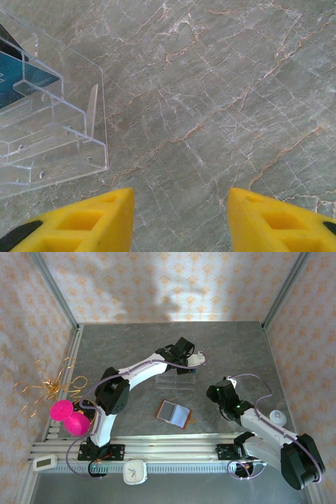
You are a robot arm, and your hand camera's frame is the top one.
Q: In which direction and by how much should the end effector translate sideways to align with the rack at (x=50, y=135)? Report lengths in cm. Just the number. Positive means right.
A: -12.8
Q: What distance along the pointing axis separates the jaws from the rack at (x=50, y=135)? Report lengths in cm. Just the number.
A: 11.4
